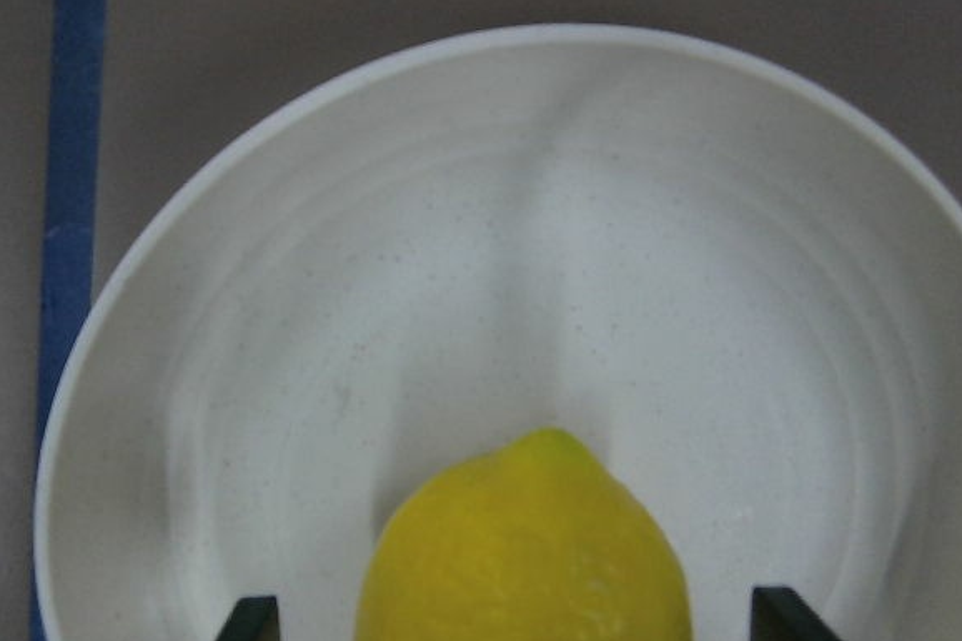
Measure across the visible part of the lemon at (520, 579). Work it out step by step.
True size ≈ 5.5 cm
Endpoints: (365, 579), (684, 579)
Size in pixels = 684 − 365 = 319 px
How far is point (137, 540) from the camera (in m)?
0.16
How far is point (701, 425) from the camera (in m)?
0.17
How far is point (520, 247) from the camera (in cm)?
16.1
